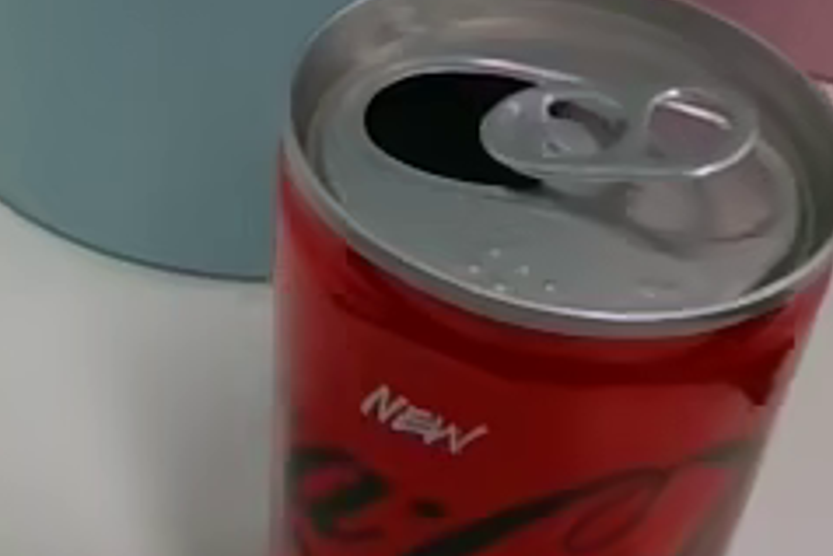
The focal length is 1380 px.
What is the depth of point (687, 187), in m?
0.121
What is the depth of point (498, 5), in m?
0.143
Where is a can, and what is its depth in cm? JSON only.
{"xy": [540, 323], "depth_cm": 10.7}
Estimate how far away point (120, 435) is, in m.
0.221
